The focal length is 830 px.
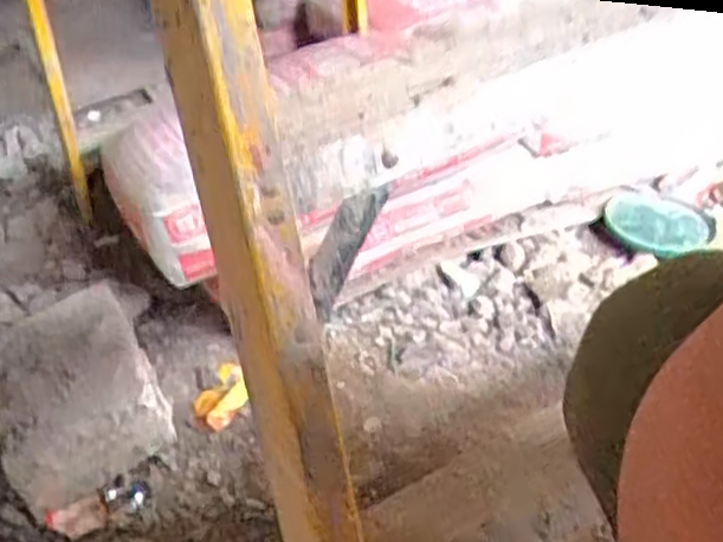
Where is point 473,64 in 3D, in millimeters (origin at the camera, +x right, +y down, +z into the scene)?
(66, -121, 490)

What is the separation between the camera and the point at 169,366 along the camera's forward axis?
1135 millimetres

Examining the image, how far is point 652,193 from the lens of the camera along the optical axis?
4.428ft

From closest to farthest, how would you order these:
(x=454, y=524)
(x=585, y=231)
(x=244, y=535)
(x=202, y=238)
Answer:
1. (x=454, y=524)
2. (x=244, y=535)
3. (x=202, y=238)
4. (x=585, y=231)

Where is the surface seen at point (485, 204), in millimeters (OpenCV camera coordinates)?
(186, -100, 1246)

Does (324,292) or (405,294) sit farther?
(405,294)

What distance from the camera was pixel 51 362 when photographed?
41.35 inches

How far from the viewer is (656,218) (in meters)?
1.306

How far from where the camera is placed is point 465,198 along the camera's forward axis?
1.209 m

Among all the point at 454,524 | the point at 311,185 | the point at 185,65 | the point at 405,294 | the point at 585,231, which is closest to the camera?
the point at 185,65

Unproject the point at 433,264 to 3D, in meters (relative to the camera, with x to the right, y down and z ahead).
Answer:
(0.105, -0.010, 1.216)

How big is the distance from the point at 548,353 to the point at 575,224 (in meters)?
0.322

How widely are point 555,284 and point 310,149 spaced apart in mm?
824

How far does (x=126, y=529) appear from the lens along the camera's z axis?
965 mm

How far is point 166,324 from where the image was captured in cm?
125.5

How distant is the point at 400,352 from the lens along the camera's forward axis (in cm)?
107.4

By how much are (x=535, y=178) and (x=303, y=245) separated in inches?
37.12

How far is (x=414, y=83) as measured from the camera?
0.469 m

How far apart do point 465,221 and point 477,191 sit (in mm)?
48

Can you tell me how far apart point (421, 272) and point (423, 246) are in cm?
3.8

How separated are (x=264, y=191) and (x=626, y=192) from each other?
105.8cm

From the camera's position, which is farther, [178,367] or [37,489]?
[178,367]
